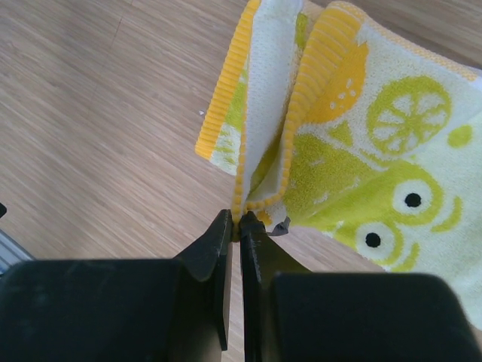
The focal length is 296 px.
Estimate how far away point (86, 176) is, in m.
0.313
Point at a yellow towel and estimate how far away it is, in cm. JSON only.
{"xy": [354, 151], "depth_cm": 18.4}
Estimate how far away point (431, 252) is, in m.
0.184
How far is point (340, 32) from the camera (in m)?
0.167
